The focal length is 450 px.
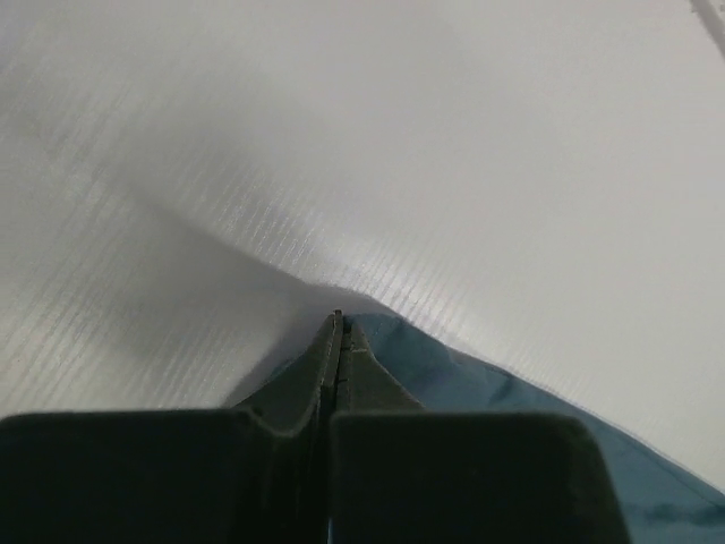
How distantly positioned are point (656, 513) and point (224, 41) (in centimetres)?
34.4

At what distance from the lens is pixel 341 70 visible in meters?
0.150

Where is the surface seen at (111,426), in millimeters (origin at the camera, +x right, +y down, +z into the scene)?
(-19, 11, 33)

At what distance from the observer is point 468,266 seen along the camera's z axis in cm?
18.6

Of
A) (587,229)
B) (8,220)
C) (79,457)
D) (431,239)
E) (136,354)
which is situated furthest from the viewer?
(587,229)

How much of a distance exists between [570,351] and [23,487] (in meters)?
0.228

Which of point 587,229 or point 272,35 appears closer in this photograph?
point 272,35

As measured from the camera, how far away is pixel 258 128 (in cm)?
14.5

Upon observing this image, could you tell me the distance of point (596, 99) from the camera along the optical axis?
0.633 ft

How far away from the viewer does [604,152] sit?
7.91 inches

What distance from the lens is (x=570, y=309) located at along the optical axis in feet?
0.700

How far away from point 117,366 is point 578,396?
0.212 metres

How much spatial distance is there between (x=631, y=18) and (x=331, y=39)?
13.9cm

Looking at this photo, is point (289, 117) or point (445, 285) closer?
point (289, 117)

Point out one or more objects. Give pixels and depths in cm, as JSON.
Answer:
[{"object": "blue cloth", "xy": [476, 380], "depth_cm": 19.5}]

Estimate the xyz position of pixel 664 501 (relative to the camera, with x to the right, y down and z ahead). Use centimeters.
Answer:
(18.6, 13.9, 27.3)

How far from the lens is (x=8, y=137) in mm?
121

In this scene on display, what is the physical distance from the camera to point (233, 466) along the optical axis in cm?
3.7
